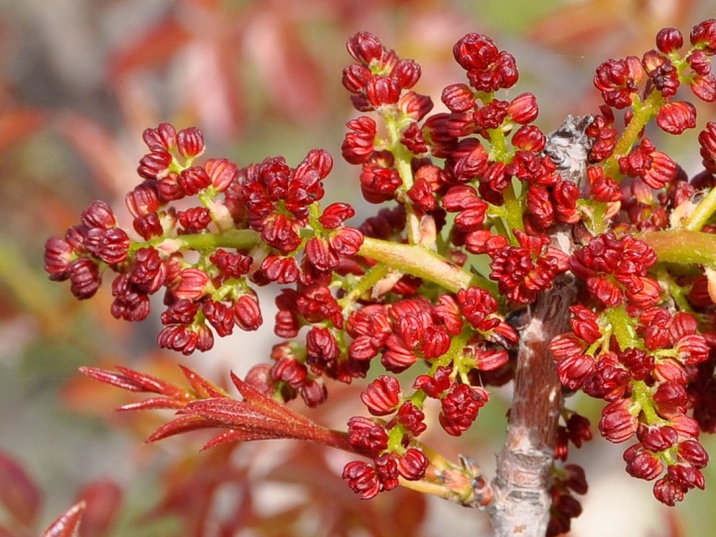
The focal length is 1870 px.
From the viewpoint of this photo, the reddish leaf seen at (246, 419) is 6.0 in away.
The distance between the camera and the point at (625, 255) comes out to 6.0 in.
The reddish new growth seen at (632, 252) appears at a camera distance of 6.0 in.
